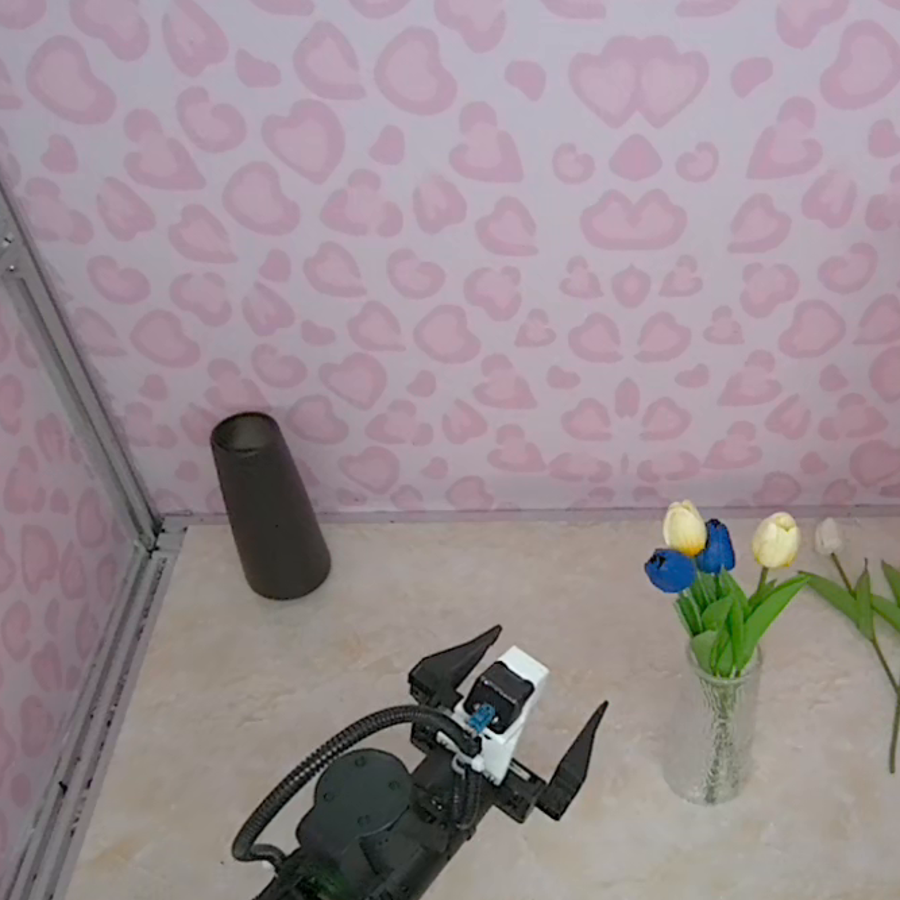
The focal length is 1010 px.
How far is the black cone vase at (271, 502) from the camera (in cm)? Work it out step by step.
Real span ≈ 22.2 cm
Edge pixels: (244, 407), (298, 598)
Apparent span = √((298 − 244)² + (598 − 407)²) = 198 px
Depth = focal length × real span ÷ apparent span = 1010 × 22.2 ÷ 198 = 113.2 cm
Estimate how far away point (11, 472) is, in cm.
99.8
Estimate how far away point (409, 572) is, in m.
1.173
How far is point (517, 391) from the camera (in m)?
1.125
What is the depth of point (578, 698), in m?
1.067
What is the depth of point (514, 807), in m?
0.698
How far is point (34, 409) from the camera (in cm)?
103.8
